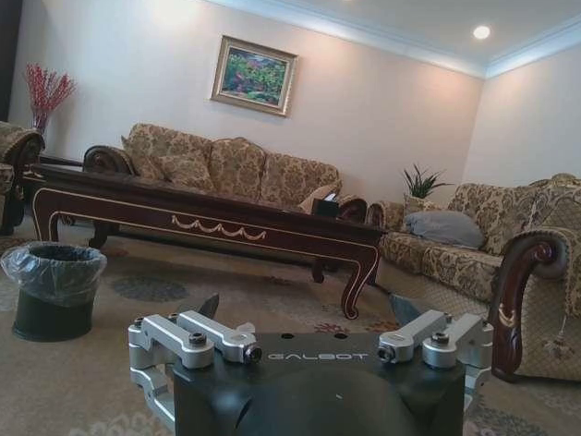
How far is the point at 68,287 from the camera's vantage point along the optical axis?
3.684 ft

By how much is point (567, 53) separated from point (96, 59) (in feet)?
14.225

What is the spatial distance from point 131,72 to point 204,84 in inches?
27.74

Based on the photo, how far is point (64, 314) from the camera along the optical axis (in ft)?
3.744

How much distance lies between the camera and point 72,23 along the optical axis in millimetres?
3385

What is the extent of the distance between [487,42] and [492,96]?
0.581 m

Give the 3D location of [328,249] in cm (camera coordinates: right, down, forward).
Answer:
(19.4, 16.4, 186.5)

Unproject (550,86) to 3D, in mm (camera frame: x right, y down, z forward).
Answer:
(2381, -1210, 3316)

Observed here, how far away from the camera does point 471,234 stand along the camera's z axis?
2.404m

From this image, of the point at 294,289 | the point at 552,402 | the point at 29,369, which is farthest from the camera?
the point at 294,289

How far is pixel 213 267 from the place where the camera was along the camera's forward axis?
8.032 feet

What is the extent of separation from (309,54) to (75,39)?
2.286 metres

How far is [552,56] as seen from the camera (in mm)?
3353

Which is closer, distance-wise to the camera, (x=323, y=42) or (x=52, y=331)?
(x=52, y=331)

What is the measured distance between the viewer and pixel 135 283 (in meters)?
1.832

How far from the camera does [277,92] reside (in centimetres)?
377.6

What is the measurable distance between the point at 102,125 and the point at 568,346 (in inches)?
152.86

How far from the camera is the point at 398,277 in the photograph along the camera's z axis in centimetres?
244.1

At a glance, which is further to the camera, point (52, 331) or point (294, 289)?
point (294, 289)

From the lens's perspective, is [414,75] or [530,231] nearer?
[530,231]

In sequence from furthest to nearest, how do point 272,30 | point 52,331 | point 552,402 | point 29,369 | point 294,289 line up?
point 272,30 > point 294,289 > point 552,402 > point 52,331 > point 29,369

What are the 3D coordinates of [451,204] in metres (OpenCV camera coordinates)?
(1.312, -0.109, 2.962)

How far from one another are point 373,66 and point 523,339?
10.716 feet
